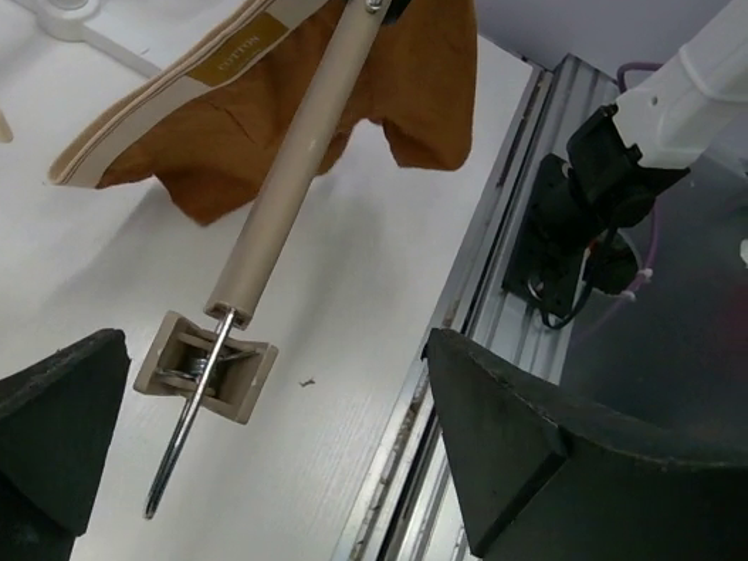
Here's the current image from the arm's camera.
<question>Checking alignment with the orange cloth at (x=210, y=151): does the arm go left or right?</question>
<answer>Left</answer>
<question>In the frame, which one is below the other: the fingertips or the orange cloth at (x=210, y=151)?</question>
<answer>The fingertips</answer>
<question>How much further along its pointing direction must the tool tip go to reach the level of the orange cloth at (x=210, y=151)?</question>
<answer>Approximately 9.4 in</answer>
